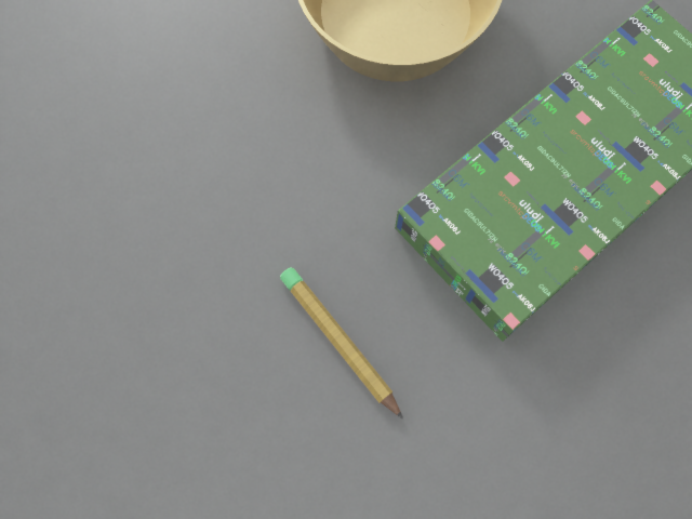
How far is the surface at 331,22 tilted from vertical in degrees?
90 degrees
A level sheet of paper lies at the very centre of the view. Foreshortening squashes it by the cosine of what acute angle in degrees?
18 degrees
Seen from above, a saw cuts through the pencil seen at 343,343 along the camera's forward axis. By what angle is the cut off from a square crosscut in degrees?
52 degrees
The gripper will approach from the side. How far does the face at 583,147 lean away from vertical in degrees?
90 degrees
